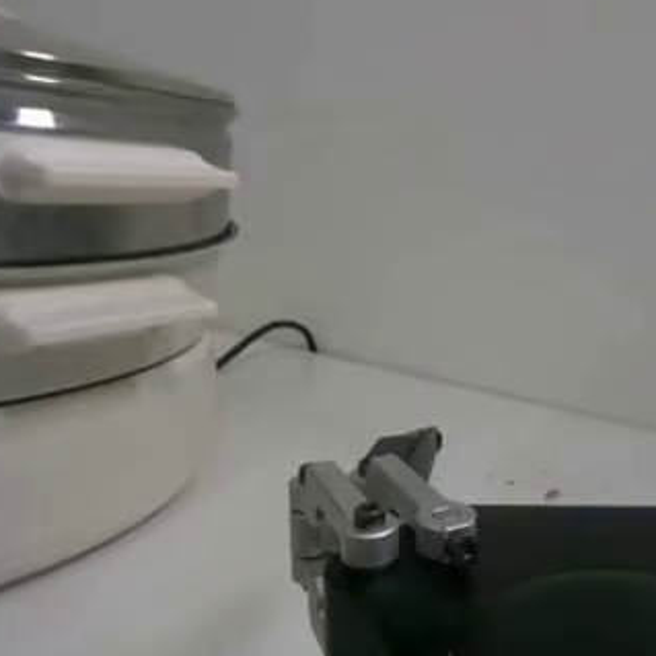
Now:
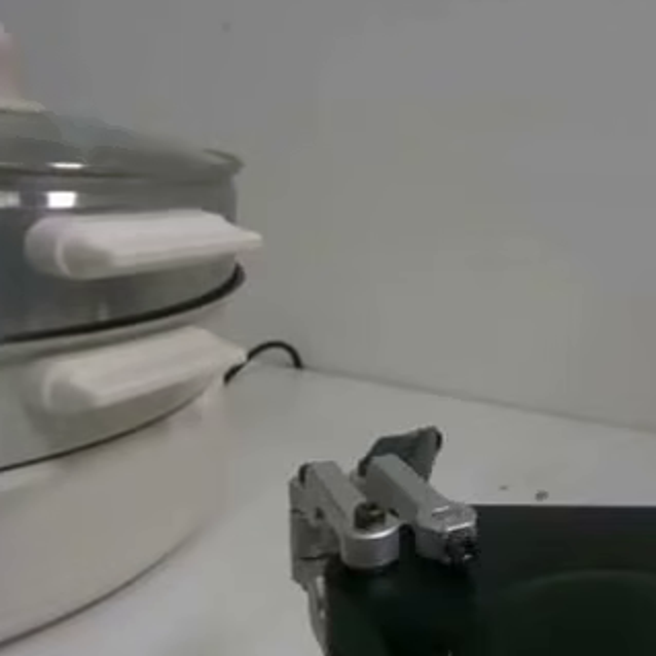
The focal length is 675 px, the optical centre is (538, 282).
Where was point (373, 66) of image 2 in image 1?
[399, 37]
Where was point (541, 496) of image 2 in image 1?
[552, 495]
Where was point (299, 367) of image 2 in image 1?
[313, 350]
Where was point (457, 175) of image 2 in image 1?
[482, 153]
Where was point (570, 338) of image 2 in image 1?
[596, 330]
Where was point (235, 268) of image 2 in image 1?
[227, 224]
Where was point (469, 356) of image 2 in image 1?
[488, 346]
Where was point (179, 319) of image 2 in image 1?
[149, 266]
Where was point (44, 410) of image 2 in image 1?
out of view
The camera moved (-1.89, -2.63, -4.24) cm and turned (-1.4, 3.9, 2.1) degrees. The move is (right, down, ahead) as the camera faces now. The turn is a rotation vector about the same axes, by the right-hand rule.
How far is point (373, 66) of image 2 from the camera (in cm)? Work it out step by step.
Match in image 1: (399, 37)
Lens distortion: small
With the camera's turn undone = (399, 37) rotated by (1.4, -3.9, -2.1) degrees = (339, 20)
Shift in y = 20 - 66 = -46 px
Pixels from centre = 20 - 282 = -262 px
Depth = (focal length * move down - pixels from centre * move ahead) / shift = (675 * (-2.63) - (-262) * (-4.24)) / (-46) = (-1775.25 - 1110.88) / (-46) = -2886.13 / (-46) = 62.7 cm
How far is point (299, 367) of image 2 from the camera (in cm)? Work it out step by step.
Match in image 1: (313, 350)
Lens distortion: small
With the camera's turn undone = (313, 350) rotated by (1.4, -3.9, -2.1) degrees = (264, 344)
Shift in x = 264 - 299 = -35 px
Pixels from centre = 264 - 538 = -274 px
Depth = (focal length * move right - pixels from centre * move ahead) / shift = (675 * (-1.89) - (-274) * (-4.24)) / (-35) = (-1275.75 - 1161.76) / (-35) = -2437.51 / (-35) = 69.6 cm
